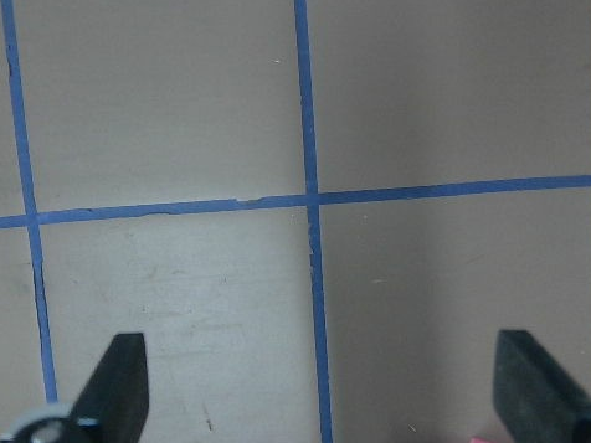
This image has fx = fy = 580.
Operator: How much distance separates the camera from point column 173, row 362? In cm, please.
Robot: 50.6
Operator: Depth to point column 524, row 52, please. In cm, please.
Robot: 47.0
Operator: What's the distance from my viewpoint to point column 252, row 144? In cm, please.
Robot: 47.9
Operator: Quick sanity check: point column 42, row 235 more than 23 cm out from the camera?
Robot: Yes.
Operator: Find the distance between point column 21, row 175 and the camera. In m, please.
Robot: 0.482
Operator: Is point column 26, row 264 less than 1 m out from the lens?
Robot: Yes.
